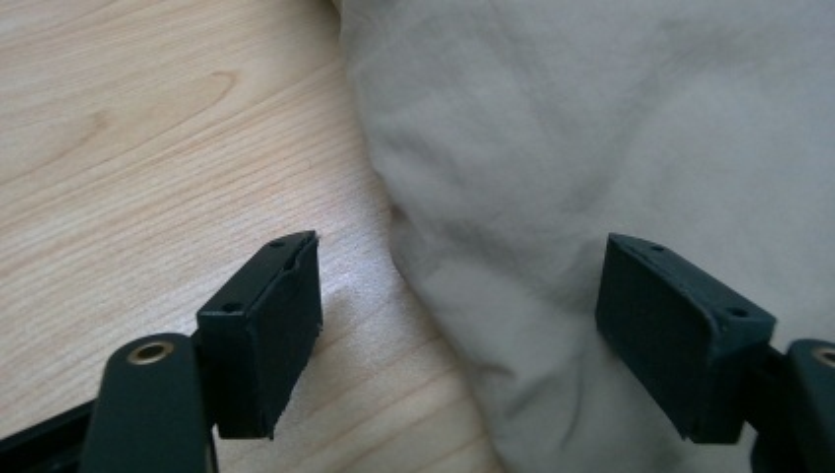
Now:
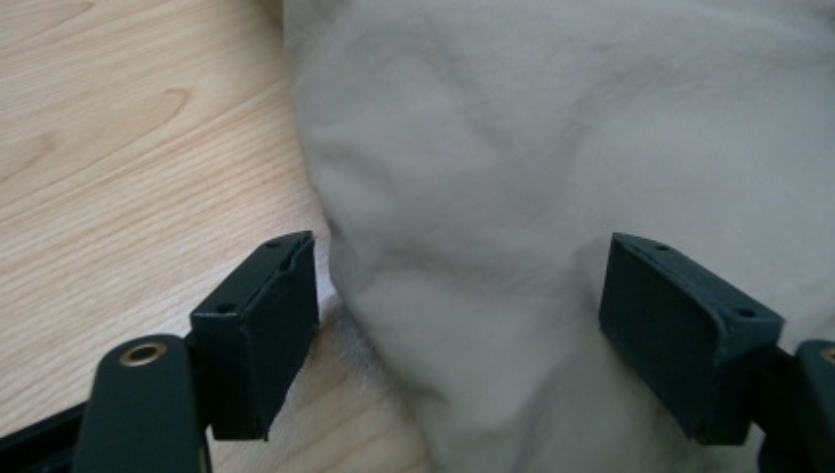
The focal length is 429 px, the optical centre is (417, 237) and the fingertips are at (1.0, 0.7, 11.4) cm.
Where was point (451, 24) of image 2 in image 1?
[516, 4]
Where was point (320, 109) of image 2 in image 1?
[382, 94]
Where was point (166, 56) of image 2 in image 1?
[213, 38]
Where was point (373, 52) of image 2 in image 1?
[436, 36]
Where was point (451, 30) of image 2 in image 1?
[516, 10]
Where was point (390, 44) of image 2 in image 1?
[454, 27]
